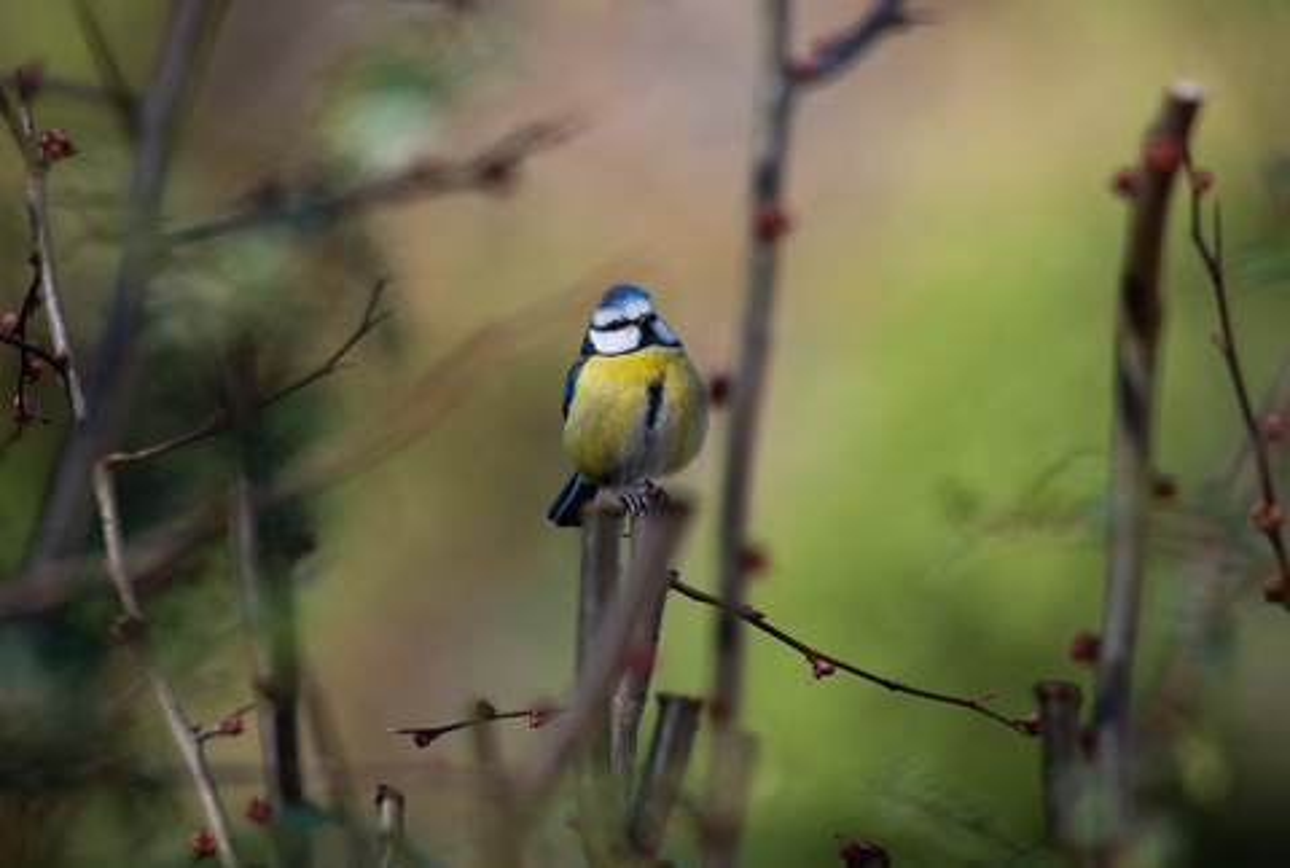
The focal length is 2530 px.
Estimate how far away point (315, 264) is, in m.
1.286
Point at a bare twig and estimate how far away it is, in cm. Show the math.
Location: (1132, 452)
Opposite edges: (1111, 845), (1170, 87)
Span in pixels = √((1170 − 1111)² + (845 − 87)²) = 760 px
Real span ≈ 29.0 cm
Distance = focal length × real span ÷ span in pixels = 2530 × 29.0 ÷ 760 = 96.5 cm
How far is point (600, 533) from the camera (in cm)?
108.8
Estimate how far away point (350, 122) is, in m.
1.266
